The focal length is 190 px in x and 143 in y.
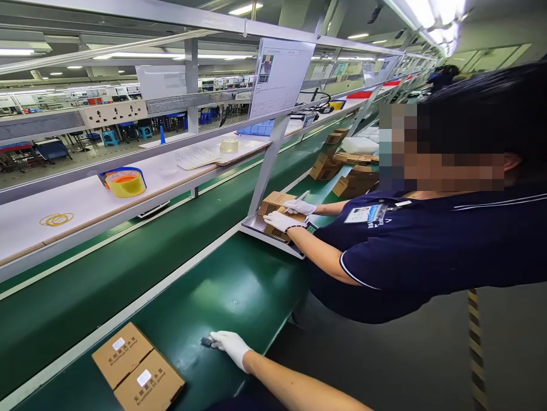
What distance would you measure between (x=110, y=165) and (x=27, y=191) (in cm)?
12.6

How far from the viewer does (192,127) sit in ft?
3.036

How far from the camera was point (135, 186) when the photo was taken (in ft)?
1.266

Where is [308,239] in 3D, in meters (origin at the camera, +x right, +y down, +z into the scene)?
(0.097, 0.147, 0.755)

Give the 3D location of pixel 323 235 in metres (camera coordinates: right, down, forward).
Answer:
(0.151, 0.137, 0.820)

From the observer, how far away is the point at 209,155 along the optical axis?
2.122ft

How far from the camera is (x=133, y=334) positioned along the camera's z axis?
436 millimetres

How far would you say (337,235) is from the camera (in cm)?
75.2

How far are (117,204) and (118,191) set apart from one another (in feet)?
0.197

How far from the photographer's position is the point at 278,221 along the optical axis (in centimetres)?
88.6

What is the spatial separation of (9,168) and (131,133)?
3.275 m

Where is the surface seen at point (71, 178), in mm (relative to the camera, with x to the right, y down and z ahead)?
(-260, -53, 174)

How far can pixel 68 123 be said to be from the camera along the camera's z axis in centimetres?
26.9

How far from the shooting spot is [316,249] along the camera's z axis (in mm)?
724

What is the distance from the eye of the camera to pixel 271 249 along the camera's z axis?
103.6 cm
